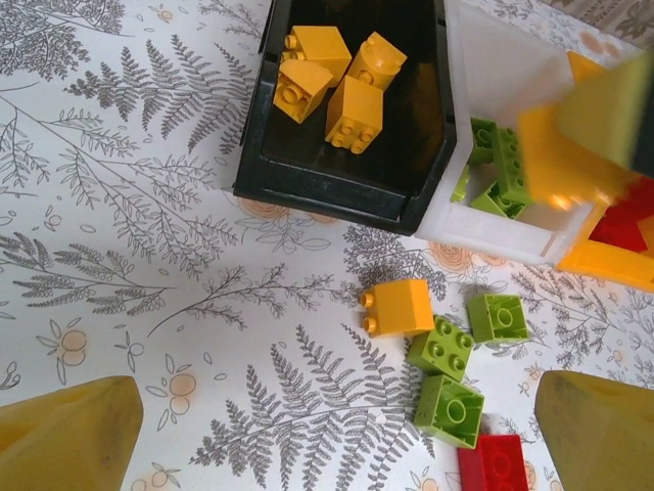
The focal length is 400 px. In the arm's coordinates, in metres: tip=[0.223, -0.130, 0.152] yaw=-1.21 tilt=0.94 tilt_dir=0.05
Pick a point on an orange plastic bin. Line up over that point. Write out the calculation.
Orange plastic bin: at (612, 268)
Going straight down, the gripper lands at: (237, 413)
Error right in the picture ≈ 0.278 m
Error up in the picture ≈ 0.103 m
Picture right, in the arm's axes = (cos(yaw), sin(yaw)) = (cos(-1.21), sin(-1.21)) = (0.353, -0.936)
Picture up, in the arm's axes = (-sin(yaw), cos(yaw)) = (0.936, 0.353)
Move = error right × picture right + error up × picture up = 0.278 × (0.353, -0.936) + 0.103 × (0.936, 0.353) = (0.195, -0.224) m
Target = tip + move = (0.223, -0.130) + (0.195, -0.224) = (0.418, -0.354) m
Length of the move = √(0.195² + (-0.224)²) = 0.297 m
Lined up before the move (within 0.02 m)? 0.297 ≥ 0.02, so no
